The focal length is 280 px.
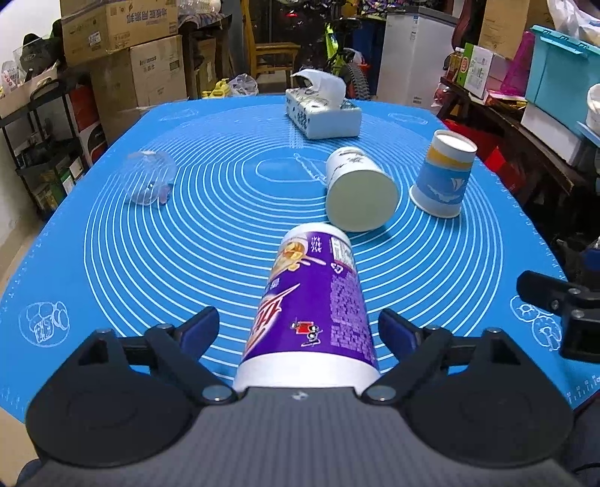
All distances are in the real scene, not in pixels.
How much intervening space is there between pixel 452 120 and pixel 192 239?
1319mm

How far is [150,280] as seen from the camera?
0.216m

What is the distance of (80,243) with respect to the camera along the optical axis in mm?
241

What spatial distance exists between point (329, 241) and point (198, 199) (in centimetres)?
18.9

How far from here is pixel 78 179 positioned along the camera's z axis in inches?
34.62

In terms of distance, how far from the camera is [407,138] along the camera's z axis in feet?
1.447

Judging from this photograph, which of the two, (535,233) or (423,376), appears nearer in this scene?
(423,376)

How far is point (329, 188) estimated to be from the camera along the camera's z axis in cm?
24.0

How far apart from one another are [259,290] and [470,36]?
139.0 cm

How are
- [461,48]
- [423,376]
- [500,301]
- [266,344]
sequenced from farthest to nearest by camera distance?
[461,48] > [500,301] > [266,344] > [423,376]

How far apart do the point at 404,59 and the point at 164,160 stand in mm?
1541

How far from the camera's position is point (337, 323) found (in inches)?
4.39

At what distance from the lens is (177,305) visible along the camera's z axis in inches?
7.94

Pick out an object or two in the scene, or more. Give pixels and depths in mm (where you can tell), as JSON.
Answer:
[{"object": "blue mat", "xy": [94, 270], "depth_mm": 218}, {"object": "purple cup", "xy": [313, 307], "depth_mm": 118}, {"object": "tissue box", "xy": [323, 112], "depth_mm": 377}, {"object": "clear plastic cup", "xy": [150, 178]}, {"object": "white cup", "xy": [358, 189], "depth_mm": 237}]

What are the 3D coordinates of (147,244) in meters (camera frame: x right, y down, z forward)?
(-0.150, -0.001, 0.246)

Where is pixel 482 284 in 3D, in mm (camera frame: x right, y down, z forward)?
(172, 37, 224)

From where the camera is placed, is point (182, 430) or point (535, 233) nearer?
point (182, 430)

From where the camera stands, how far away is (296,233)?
0.594 ft
